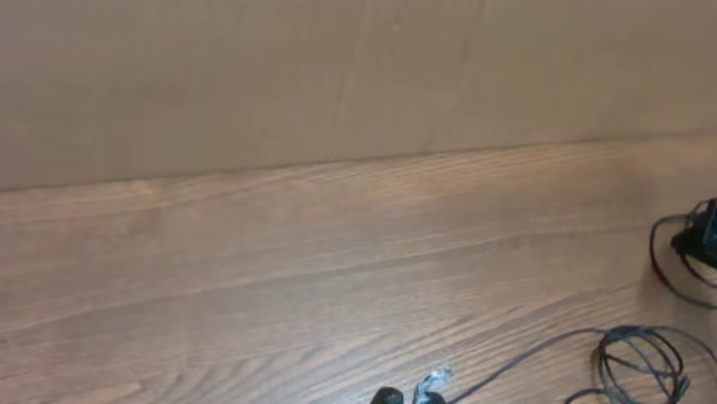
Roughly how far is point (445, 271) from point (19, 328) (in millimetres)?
468

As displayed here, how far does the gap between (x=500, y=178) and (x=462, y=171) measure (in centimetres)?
5.9

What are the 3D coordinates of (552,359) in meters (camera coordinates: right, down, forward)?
(0.237, 0.193, 0.658)

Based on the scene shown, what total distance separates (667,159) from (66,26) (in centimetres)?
87.6

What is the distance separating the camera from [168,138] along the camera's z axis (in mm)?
680

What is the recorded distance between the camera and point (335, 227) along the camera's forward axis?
2.376 feet

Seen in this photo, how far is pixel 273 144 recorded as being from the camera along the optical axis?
2.388 feet

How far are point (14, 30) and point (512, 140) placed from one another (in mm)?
632

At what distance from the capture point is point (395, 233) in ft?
2.404

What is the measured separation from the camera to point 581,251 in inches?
30.04

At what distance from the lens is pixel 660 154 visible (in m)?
0.911

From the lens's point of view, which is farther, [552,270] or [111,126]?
[552,270]

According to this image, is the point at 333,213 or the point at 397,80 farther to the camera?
the point at 333,213

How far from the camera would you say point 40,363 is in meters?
0.577

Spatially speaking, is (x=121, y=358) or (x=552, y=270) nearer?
(x=121, y=358)

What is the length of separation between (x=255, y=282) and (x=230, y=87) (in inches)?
8.74

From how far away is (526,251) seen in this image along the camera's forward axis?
748 millimetres

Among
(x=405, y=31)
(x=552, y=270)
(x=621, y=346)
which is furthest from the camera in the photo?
(x=552, y=270)

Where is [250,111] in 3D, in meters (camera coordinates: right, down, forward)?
(-0.123, -0.105, 0.675)

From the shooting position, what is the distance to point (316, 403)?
0.590 m

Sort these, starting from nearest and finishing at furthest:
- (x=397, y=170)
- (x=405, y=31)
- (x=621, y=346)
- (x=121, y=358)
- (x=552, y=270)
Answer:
(x=121, y=358) < (x=405, y=31) < (x=621, y=346) < (x=552, y=270) < (x=397, y=170)

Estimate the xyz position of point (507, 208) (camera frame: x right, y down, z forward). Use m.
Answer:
(0.215, 0.009, 0.789)

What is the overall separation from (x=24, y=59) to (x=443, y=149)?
0.516 meters
